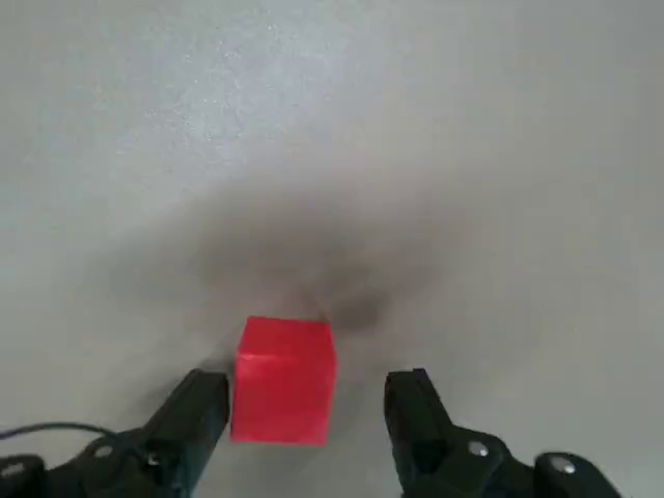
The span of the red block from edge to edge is 3.3 cm.
